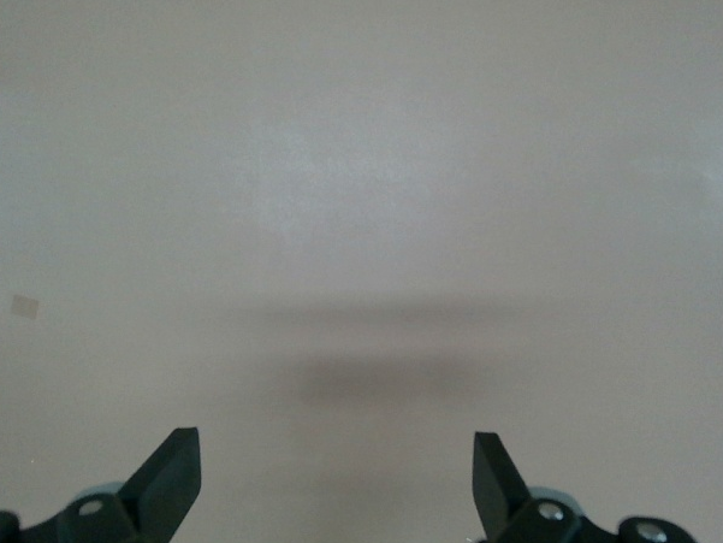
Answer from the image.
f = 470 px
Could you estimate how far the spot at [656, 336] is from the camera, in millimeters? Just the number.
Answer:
572
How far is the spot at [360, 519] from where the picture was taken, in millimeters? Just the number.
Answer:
590
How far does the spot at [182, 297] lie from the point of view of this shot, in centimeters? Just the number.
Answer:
55.9
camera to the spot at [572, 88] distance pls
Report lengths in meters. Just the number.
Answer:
0.542
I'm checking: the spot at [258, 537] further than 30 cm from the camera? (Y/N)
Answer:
Y
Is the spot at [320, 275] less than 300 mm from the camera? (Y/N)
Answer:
N
